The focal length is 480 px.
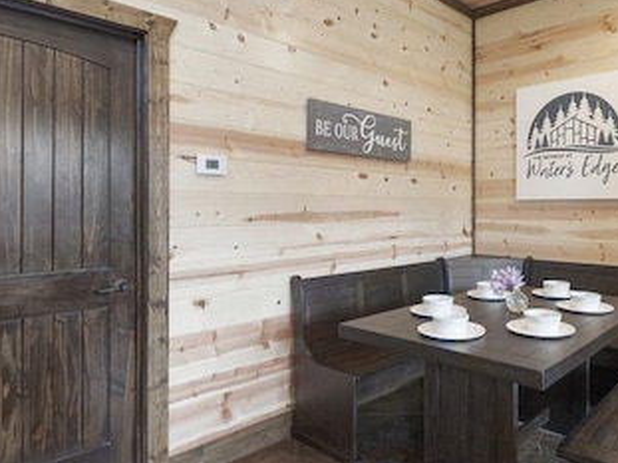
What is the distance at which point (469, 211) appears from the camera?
3942 mm

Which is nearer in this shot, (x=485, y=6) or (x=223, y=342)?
(x=223, y=342)

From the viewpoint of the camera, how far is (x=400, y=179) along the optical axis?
338 centimetres

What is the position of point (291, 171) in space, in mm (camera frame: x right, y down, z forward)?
(-66, -342, 2784)

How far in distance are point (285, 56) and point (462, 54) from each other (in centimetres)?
185

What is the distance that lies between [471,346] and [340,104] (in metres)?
1.82

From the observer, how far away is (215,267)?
99.3 inches

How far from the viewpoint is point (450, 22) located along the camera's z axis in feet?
12.1

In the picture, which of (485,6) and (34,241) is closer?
(34,241)

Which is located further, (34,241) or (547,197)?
(547,197)

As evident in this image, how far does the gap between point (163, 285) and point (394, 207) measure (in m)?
1.65

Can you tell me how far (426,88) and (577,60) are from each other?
1137 millimetres

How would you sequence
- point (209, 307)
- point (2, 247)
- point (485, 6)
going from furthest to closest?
1. point (485, 6)
2. point (209, 307)
3. point (2, 247)

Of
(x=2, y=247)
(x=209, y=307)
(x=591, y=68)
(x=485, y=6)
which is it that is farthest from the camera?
(x=485, y=6)

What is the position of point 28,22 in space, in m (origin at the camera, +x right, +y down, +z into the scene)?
(-1.05, -0.82, 2.12)

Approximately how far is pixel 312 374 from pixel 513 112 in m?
2.58

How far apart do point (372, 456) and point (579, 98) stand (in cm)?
277

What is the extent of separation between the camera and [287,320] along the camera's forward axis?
9.18 ft

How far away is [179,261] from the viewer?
7.90 ft

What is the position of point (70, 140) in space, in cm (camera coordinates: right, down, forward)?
(-94, -38, 222)

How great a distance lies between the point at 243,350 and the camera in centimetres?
264

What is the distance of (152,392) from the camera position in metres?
2.36

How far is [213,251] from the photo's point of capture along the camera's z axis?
2514 millimetres
